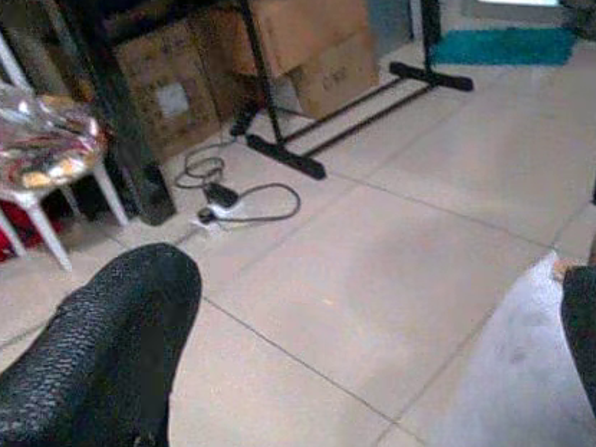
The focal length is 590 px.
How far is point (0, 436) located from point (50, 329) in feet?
0.06

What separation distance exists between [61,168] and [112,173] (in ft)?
0.63

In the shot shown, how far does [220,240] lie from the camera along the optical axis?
59.94 inches

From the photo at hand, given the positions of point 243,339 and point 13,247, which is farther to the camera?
point 13,247

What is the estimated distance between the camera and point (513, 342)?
697 millimetres

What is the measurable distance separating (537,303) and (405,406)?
39.3 centimetres

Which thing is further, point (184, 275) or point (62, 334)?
point (184, 275)

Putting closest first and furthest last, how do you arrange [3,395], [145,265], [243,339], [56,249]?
[3,395] < [145,265] < [243,339] < [56,249]

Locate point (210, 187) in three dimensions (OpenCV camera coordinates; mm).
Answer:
(-233, -97, 1605)

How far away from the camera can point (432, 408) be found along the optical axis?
1.00 meters

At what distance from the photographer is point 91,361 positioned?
66 mm

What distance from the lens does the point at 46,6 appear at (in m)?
1.33

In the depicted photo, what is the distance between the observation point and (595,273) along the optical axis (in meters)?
0.09

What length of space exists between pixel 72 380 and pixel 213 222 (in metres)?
1.50

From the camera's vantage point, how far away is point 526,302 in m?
0.72

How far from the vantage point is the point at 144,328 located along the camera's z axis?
0.08 metres

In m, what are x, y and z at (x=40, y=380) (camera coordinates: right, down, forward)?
(-0.027, 0.016, 0.063)

